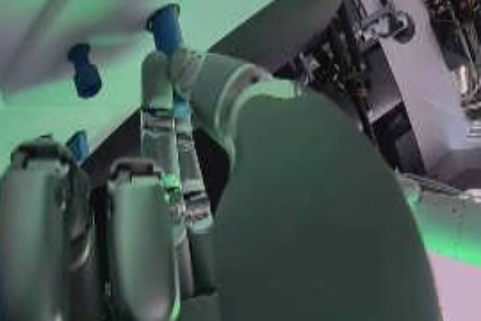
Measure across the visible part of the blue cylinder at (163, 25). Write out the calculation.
Real span ≈ 2.4 cm
Opposite edges: (162, 8), (166, 54)
Span in the image = √((166 - 162)² + (54 - 8)²) = 46 px
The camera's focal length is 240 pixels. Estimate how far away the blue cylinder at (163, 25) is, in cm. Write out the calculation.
Distance from the camera = focal length × real span / span in the image = 240 × 2.4 / 46 = 12.5 cm
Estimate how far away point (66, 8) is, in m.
0.080
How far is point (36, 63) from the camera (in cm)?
9.0
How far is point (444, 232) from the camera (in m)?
0.329
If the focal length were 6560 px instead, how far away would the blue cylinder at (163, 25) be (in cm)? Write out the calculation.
Distance from the camera = focal length × real span / span in the image = 6560 × 2.4 / 46 = 342.3 cm
